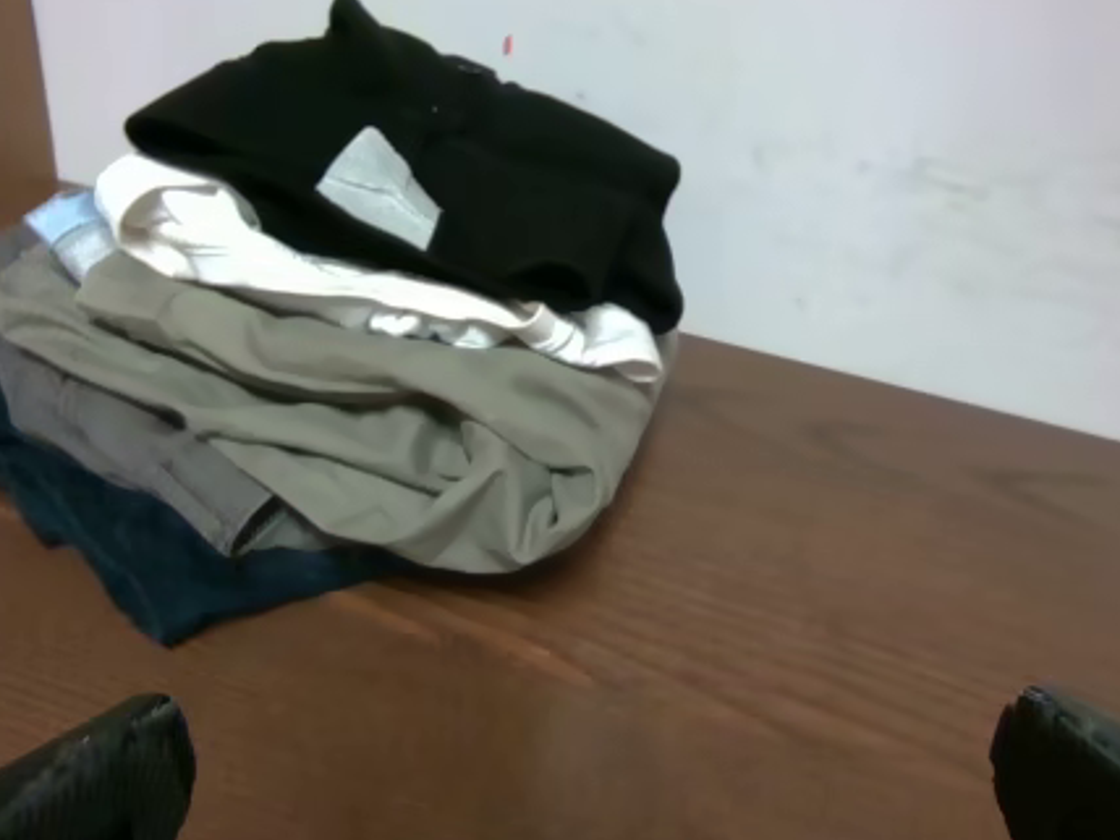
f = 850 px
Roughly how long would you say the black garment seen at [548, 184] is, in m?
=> close to 0.233 m
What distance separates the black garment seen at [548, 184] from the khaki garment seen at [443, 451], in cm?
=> Best guess: 15.0 cm.
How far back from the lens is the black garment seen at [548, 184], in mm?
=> Estimated at 391 mm.
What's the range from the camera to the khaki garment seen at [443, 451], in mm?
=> I'd say 309 mm.
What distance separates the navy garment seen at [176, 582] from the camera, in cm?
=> Maybe 30.6 cm.
